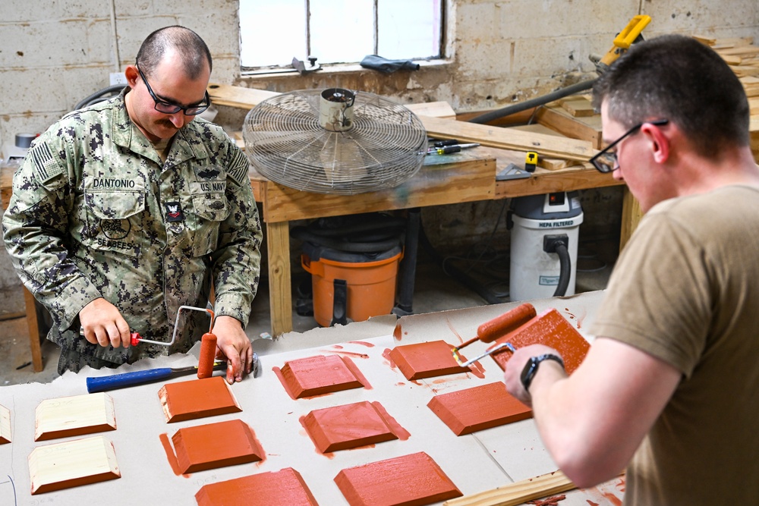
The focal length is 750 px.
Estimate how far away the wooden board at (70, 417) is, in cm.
183.9
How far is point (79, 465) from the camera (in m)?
1.662
